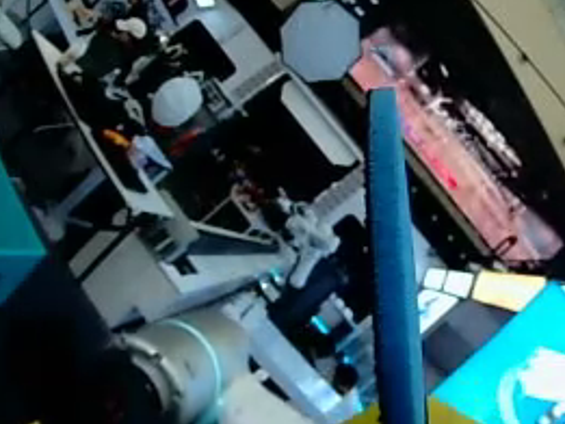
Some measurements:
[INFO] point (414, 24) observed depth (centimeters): 630
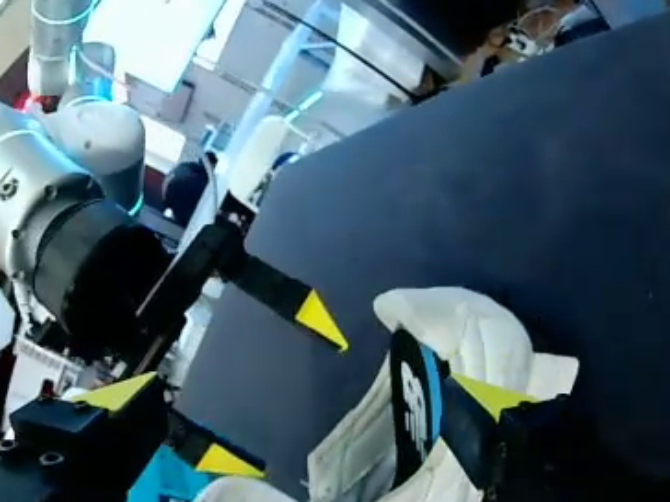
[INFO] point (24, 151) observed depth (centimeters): 20
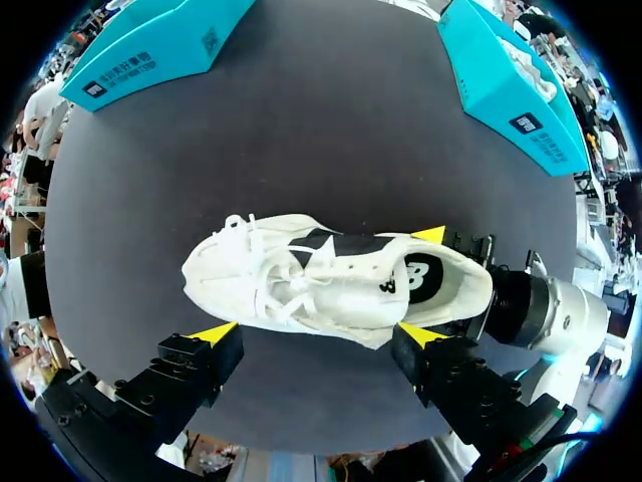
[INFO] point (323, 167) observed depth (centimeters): 23
